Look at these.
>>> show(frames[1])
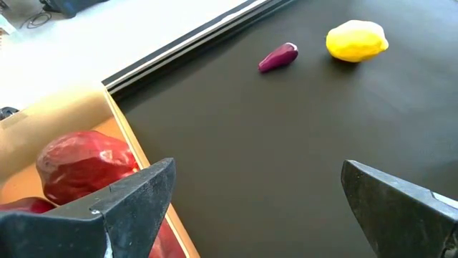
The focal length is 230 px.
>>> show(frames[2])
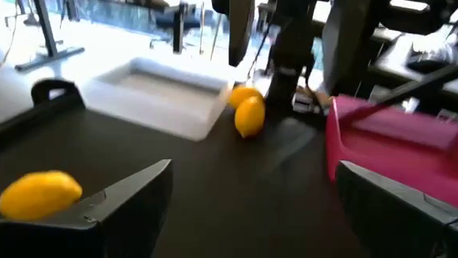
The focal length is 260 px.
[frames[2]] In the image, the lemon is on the left.
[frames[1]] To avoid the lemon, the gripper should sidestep left.
